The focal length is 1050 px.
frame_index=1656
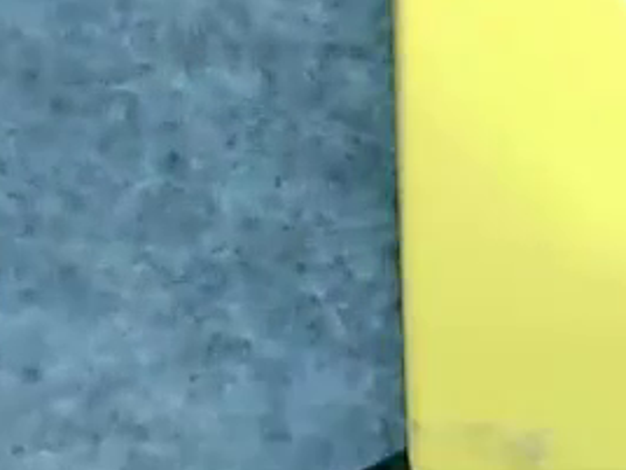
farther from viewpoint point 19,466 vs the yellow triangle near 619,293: Point 19,466
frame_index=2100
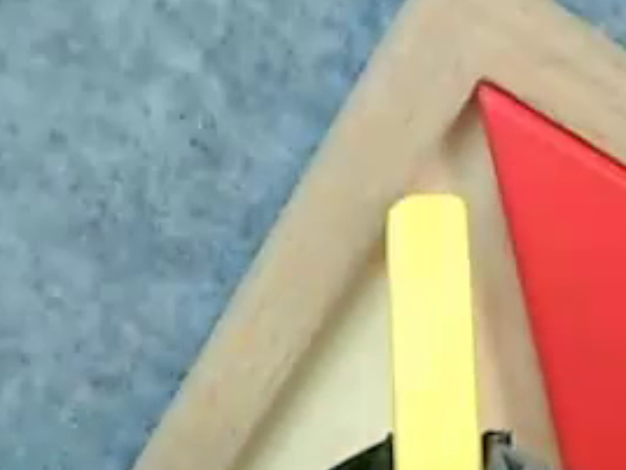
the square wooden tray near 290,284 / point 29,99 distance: 3.7 centimetres
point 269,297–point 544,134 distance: 3.8 centimetres
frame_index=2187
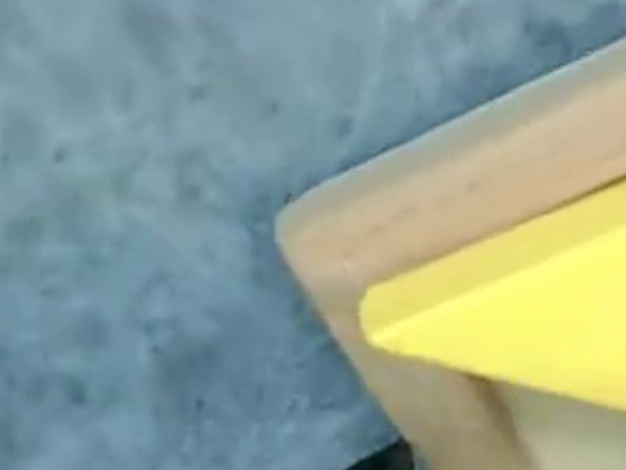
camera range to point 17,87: 11.2 centimetres
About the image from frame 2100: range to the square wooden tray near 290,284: 12.8 centimetres
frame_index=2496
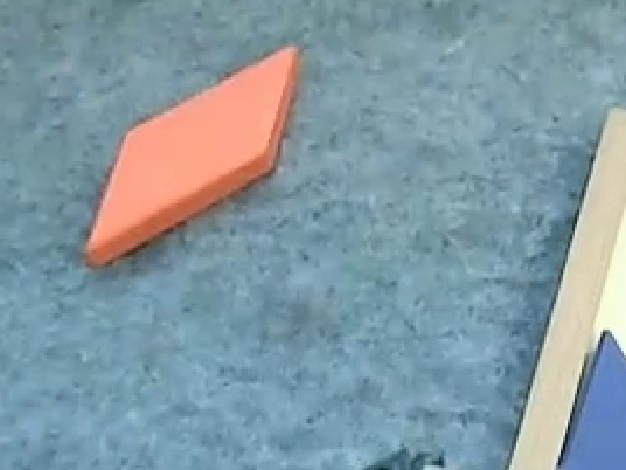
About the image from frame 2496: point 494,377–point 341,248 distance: 4.9 centimetres
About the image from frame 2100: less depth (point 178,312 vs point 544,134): Point 544,134
